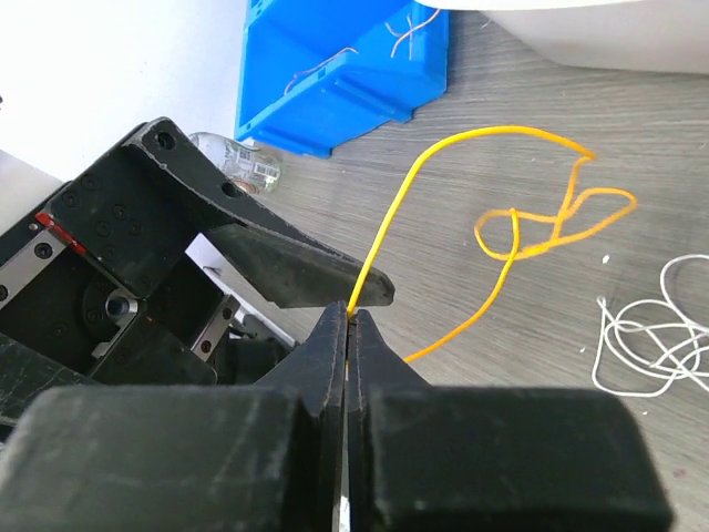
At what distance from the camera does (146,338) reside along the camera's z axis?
17.4 centimetres

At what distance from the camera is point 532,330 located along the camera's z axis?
31.4 cm

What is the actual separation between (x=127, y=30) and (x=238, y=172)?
0.281m

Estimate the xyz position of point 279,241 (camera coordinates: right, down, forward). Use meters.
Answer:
(-0.032, -0.010, 0.179)

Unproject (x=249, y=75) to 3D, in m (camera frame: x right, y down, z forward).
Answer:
(-0.124, -0.221, 0.504)

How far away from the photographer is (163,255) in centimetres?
18.3

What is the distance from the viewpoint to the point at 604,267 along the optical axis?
283 millimetres

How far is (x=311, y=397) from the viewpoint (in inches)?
2.92

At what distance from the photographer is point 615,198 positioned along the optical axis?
0.283m

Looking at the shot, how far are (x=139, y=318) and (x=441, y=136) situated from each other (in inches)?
12.57

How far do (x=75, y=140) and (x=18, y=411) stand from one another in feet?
2.089

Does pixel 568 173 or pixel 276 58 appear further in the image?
pixel 276 58

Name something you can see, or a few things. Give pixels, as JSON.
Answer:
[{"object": "yellow cable", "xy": [485, 131]}]

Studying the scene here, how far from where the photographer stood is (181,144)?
179 mm

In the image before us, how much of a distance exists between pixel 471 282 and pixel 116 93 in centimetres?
59.7

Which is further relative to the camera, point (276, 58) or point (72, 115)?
point (72, 115)

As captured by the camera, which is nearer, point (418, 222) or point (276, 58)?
point (418, 222)

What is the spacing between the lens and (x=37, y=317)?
15.2 cm
